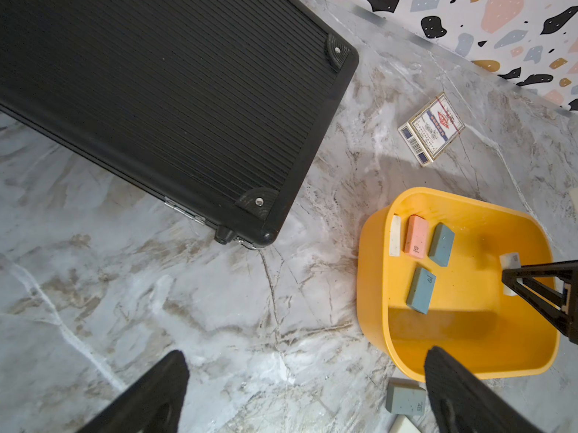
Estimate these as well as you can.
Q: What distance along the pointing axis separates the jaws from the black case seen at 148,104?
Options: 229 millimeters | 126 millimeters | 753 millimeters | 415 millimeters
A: 126 millimeters
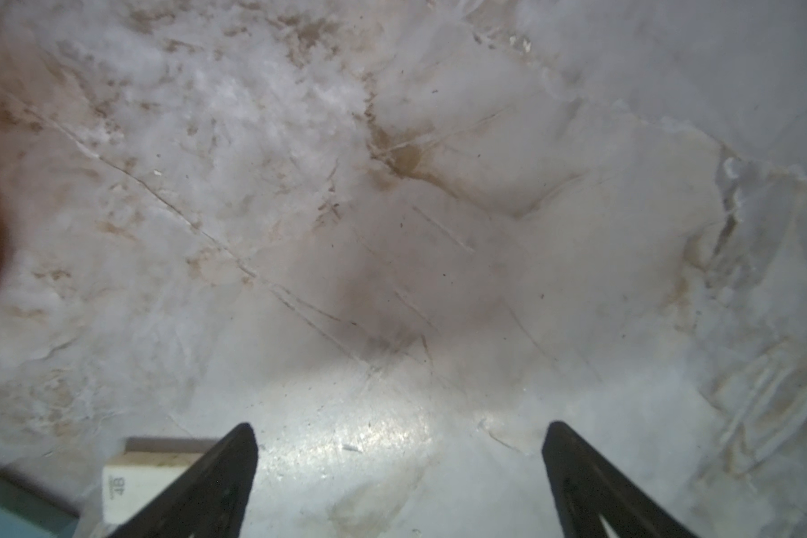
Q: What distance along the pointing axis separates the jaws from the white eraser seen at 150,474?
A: 12 millimeters
